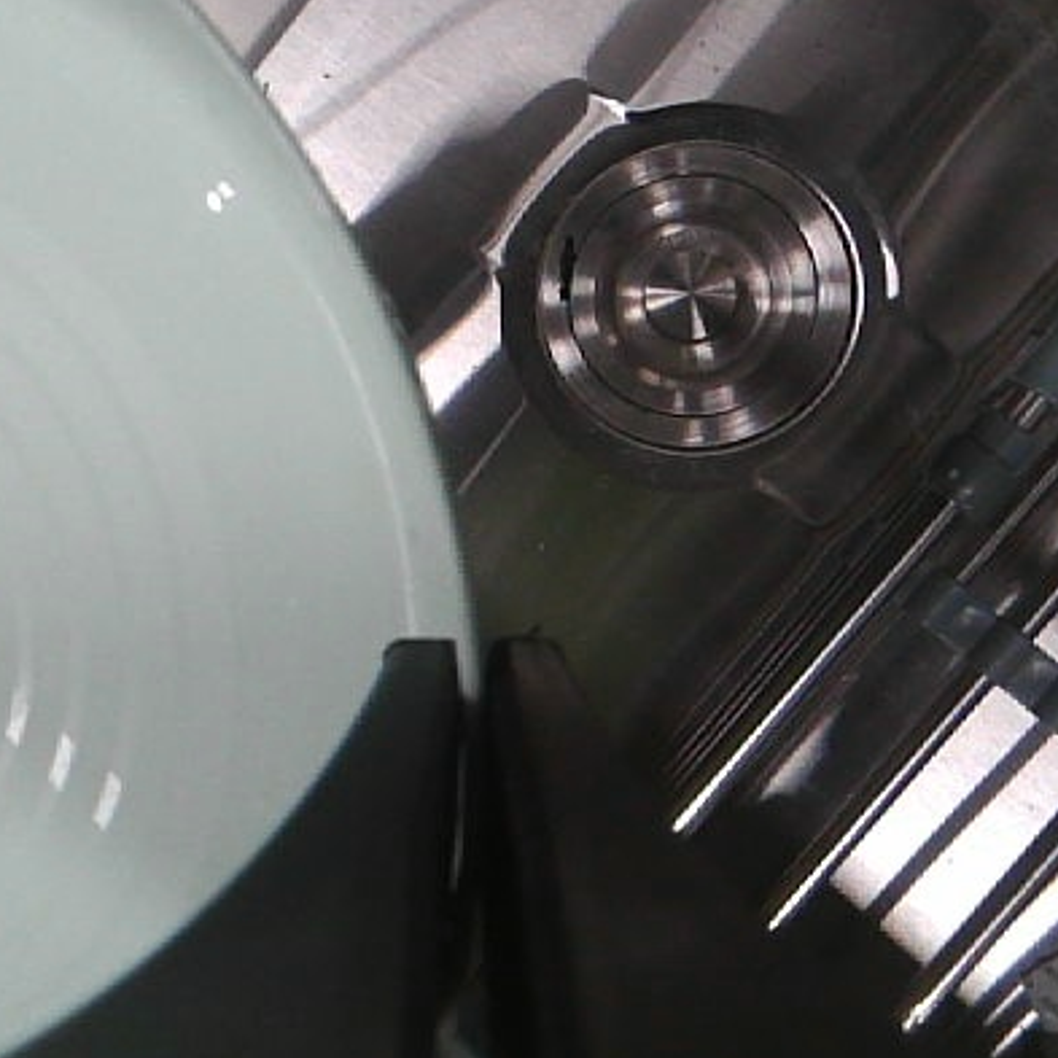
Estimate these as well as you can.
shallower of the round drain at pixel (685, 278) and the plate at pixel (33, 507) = plate
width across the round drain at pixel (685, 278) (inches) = 4.6
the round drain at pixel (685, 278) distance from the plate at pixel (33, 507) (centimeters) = 32.4
